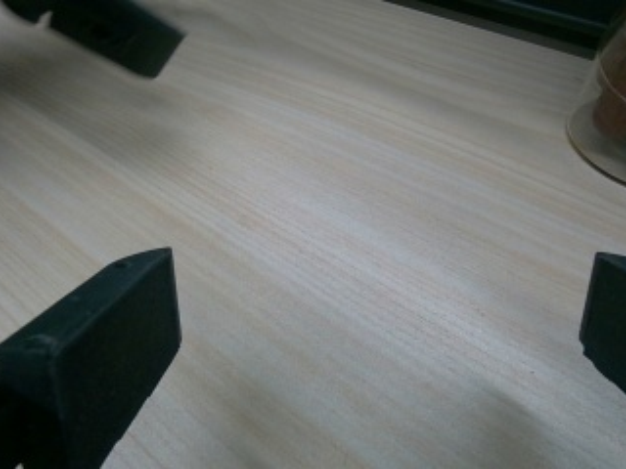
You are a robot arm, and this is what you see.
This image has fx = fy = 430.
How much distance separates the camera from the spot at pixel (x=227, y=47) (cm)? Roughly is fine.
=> ~22cm
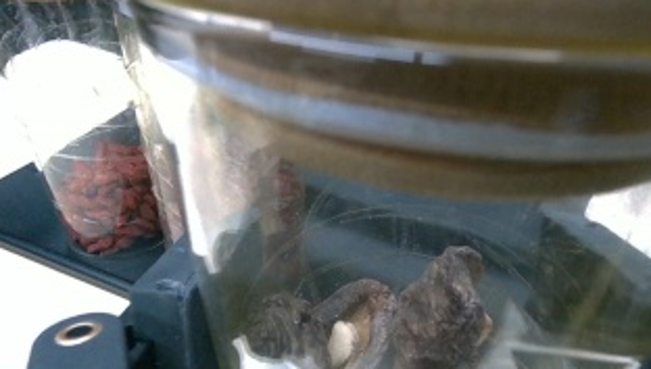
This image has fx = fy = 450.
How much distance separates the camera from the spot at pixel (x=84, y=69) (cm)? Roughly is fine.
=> ~21cm
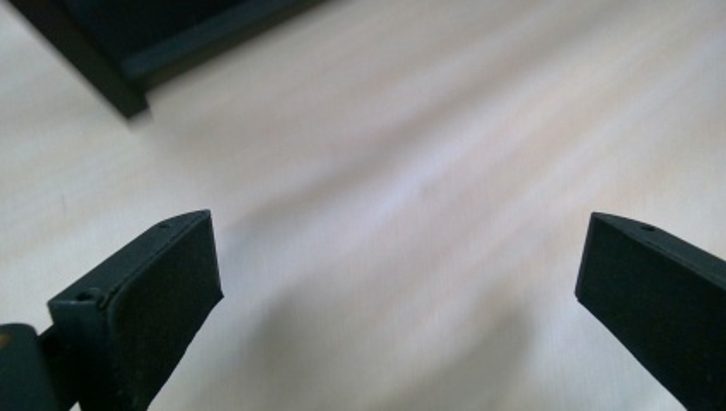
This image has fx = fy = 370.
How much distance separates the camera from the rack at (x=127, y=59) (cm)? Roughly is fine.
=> ~14cm
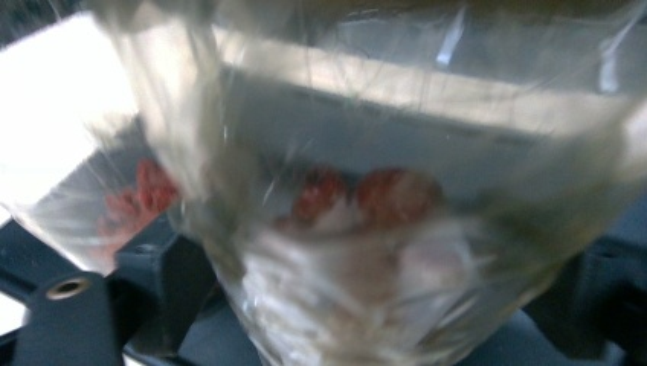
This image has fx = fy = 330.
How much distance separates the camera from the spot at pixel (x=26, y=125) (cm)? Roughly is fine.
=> ~25cm
